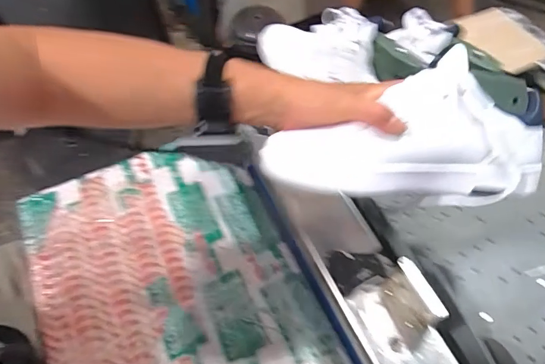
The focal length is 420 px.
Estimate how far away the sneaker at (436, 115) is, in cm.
41.6
